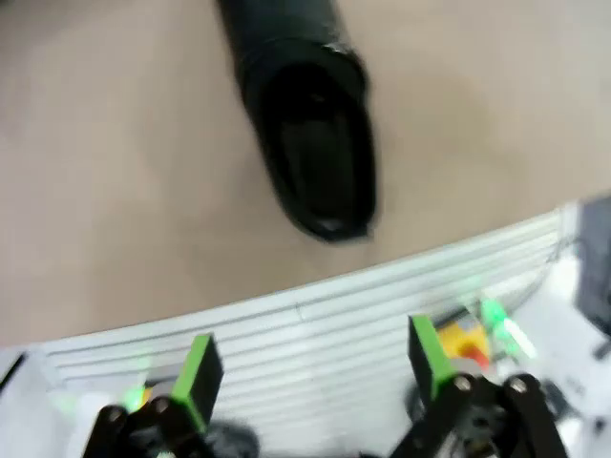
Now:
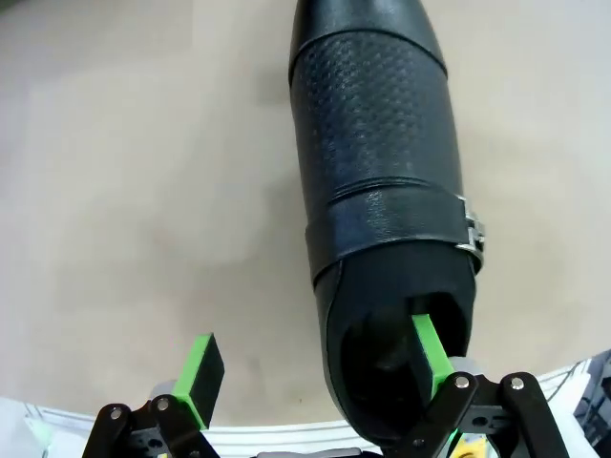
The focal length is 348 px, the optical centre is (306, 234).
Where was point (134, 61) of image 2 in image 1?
[112, 13]
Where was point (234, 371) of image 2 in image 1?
[216, 239]
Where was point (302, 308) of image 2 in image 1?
[260, 167]
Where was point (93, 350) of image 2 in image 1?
[98, 251]
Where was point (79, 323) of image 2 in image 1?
[85, 228]
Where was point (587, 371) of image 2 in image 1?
[574, 257]
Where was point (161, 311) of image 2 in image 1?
[151, 194]
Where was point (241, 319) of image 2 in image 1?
[213, 186]
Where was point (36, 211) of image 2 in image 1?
[46, 139]
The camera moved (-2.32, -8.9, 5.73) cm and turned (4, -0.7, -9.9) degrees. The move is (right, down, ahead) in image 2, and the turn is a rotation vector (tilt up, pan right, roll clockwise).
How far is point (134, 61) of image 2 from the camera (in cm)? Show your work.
In image 1: (112, 13)
Lens distortion: too large to triangulate
Estimated depth ≈ 16.7 cm
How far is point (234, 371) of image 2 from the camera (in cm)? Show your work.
In image 1: (216, 239)
Lens distortion: too large to triangulate
Estimated depth ≈ 23.7 cm
